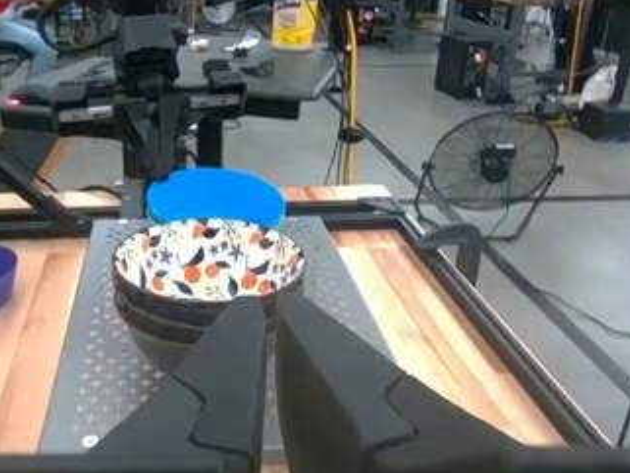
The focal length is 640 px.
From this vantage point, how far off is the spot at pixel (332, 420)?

Around 7.3 centimeters.

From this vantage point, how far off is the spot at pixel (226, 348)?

Around 8.1 centimeters.

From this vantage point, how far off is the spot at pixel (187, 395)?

Around 6.8 centimeters.

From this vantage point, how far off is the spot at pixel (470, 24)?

Around 518.9 centimeters.

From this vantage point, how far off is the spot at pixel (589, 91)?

Around 470.1 centimeters.

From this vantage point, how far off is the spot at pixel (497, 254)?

Around 292.6 centimeters.

